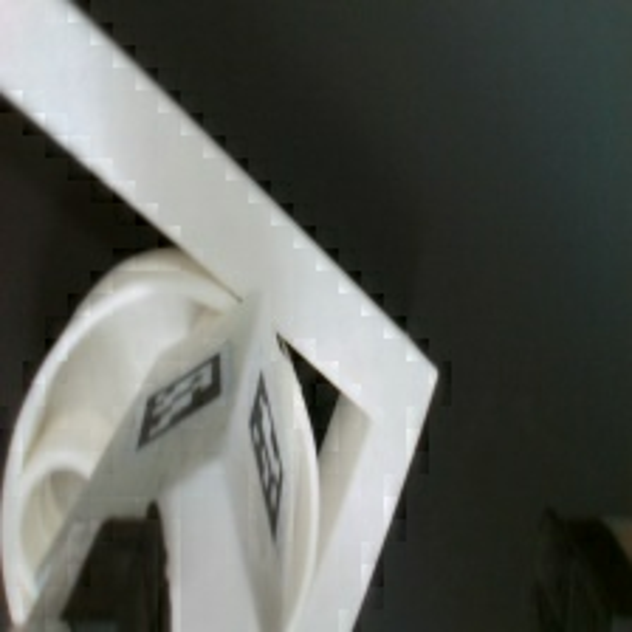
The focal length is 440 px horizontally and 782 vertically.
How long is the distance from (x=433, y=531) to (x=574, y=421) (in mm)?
81

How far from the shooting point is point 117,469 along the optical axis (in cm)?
8.7

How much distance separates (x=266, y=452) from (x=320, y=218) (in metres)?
0.08

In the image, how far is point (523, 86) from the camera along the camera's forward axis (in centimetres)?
19.4

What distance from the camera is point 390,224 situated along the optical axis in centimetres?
18.8

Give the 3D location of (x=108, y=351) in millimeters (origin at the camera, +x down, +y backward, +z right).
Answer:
(8, -157, -75)

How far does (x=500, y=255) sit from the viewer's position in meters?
0.20

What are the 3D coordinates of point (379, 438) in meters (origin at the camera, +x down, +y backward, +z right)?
(0.027, -0.167, 0.022)

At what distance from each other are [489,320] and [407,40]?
0.08 m

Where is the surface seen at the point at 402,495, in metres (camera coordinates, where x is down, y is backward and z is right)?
(0.049, -0.209, 0.038)

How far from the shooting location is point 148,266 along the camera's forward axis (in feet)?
0.48

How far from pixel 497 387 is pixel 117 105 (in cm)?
17.5

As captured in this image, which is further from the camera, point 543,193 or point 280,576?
point 543,193

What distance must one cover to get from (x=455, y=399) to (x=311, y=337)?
0.09m

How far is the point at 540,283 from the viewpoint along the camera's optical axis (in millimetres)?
211

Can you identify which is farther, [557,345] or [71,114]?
[557,345]

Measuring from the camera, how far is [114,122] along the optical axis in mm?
128

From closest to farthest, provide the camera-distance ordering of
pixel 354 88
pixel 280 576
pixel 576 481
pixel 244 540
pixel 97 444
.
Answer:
1. pixel 244 540
2. pixel 280 576
3. pixel 97 444
4. pixel 354 88
5. pixel 576 481

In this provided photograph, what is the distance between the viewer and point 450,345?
204 mm

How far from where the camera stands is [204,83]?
16.2 cm

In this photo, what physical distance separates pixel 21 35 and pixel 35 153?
0.04 m

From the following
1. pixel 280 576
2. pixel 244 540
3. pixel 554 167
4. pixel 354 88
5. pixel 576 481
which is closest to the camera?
pixel 244 540

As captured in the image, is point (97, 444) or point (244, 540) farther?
point (97, 444)
